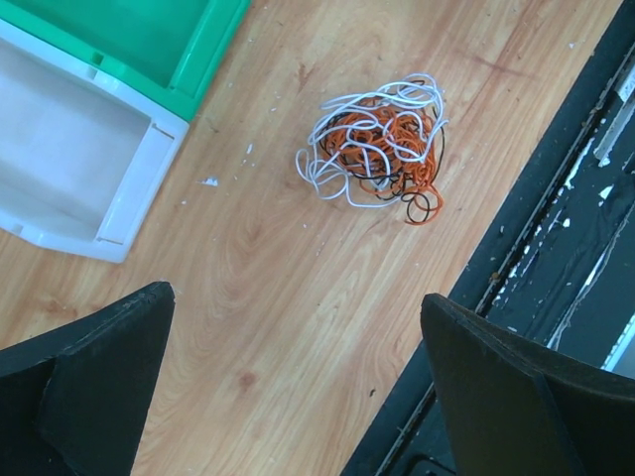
1. Say right or left: where are the gripper jaws relative to the green rectangular bin at (127, 35) in the photo?
Right
2. If the robot moves its gripper to the left, does the gripper head toward the white rectangular bin at (137, 188)? Yes or no?
Yes
3. As seen in the frame, should the green rectangular bin at (127, 35) be carried up or down to reach the white rectangular bin at (137, 188)?
Down
